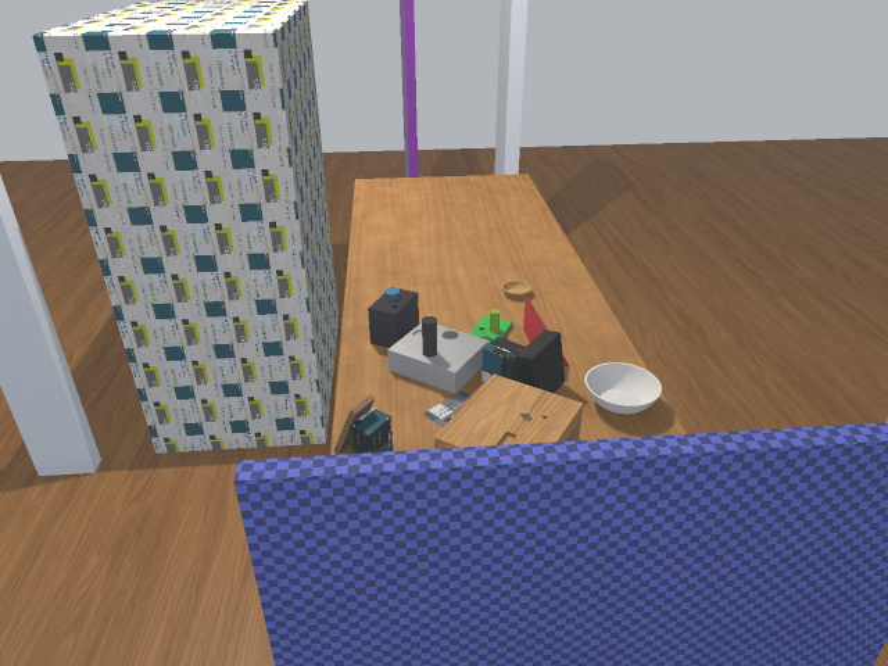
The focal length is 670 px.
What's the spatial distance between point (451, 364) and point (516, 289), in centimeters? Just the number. 36
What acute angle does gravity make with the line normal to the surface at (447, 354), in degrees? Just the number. 0
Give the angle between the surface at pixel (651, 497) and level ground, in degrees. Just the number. 90
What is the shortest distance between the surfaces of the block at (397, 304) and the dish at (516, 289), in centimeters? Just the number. 20
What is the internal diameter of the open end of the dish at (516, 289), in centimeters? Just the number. 5
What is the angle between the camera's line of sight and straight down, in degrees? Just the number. 59
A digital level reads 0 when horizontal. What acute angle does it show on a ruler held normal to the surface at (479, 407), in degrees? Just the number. 90
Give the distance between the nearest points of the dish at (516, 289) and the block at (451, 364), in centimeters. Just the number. 22
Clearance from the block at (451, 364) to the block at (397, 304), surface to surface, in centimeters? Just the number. 2
